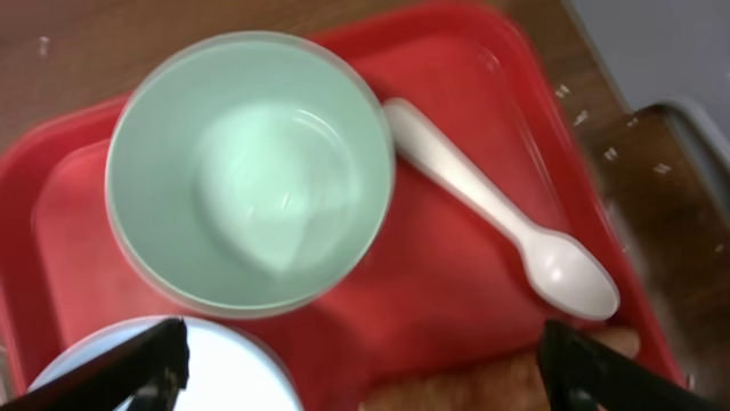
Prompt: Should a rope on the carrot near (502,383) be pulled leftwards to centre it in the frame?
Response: yes

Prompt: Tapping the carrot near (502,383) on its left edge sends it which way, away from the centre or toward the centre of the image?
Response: away from the centre

